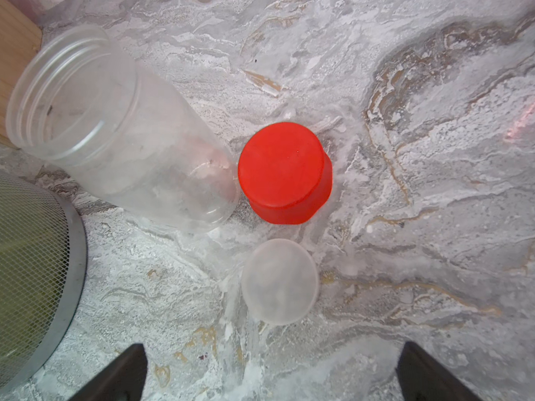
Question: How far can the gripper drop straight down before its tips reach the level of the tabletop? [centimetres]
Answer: The drop is 9.1 cm.

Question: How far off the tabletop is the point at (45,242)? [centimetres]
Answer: Its height is 3.8 cm.

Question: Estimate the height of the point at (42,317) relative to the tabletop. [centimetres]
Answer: Its height is 2.7 cm.

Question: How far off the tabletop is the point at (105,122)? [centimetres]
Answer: Its height is 12.3 cm.

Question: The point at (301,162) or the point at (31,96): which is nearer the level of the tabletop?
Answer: The point at (301,162) is lower.

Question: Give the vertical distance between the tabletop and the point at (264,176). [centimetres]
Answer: Its height is 3.0 cm.

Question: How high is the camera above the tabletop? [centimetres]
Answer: The camera is at 19.3 cm.

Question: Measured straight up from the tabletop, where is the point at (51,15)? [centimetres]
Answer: It's 0.0 cm up.

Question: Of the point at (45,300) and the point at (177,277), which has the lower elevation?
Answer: It's the point at (177,277).

